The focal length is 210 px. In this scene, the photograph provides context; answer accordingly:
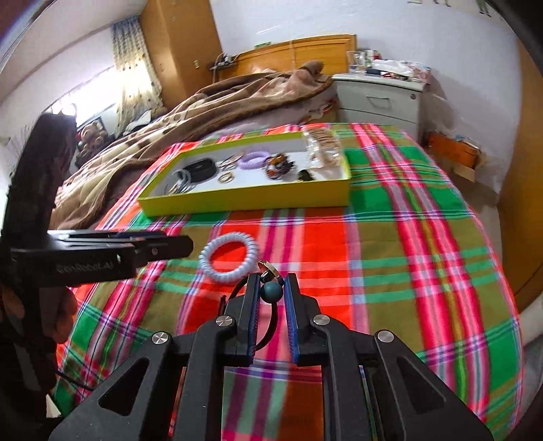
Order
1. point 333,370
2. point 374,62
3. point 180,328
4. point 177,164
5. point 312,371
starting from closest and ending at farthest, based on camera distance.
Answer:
1. point 333,370
2. point 312,371
3. point 180,328
4. point 177,164
5. point 374,62

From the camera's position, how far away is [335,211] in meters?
0.21

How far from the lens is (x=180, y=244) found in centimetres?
15.3

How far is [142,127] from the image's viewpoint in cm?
181.0

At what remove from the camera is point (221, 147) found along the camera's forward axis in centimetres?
33.6

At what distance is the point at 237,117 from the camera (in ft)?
1.99

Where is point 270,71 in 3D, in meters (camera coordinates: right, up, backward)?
(0.008, 1.175, -1.243)

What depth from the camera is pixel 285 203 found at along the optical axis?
21.9 cm

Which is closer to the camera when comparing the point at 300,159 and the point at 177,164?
the point at 300,159

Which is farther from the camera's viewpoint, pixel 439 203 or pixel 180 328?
pixel 439 203

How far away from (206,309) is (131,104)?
273.2 centimetres

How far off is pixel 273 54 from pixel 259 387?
5.865ft

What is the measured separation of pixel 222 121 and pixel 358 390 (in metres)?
0.70

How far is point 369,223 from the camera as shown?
18.6 centimetres

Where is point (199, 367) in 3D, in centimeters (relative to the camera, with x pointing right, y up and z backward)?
(-2.2, -4.4, -5.2)

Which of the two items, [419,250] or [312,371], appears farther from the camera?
[419,250]

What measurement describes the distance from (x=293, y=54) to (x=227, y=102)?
0.67 metres

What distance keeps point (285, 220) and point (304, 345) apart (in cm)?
15.4

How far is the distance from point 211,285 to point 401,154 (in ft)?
1.04

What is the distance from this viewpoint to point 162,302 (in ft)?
0.54

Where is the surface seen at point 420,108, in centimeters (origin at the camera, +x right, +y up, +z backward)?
(58.9, 46.7, -55.5)

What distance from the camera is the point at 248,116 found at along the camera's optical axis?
62.0 centimetres

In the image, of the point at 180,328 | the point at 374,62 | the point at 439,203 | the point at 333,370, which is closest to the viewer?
the point at 333,370
